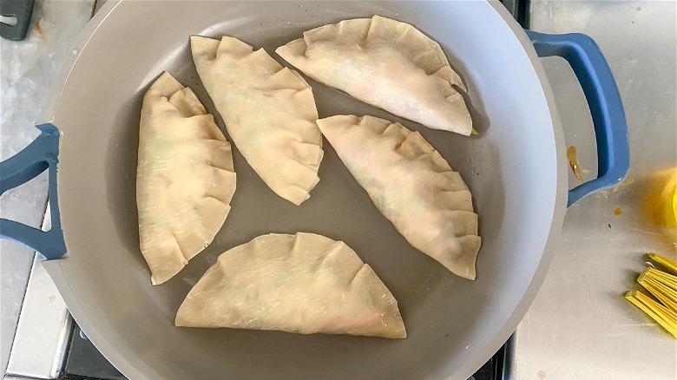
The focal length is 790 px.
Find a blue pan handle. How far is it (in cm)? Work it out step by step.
Pixel: (596, 102)
Opposite edges: (572, 33), (617, 182)
Size in the image = sqrt((617 - 572)**2 + (182 - 33)**2) = 156 px
Actual size ~ 6.4 cm
Depth = focal length * actual size / size in the image = 790 * 6.4 / 156 = 32.4 cm
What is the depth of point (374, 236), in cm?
36.8
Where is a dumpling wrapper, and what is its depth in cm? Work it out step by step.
Pixel: (293, 290)
Opposite edges: (194, 286), (396, 300)
Size in the image = sqrt((396 - 194)**2 + (300 - 286)**2) = 202 px
Actual size ~ 8.9 cm
Depth = focal length * actual size / size in the image = 790 * 8.9 / 202 = 34.8 cm
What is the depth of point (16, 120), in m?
0.378
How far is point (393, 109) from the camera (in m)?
0.375
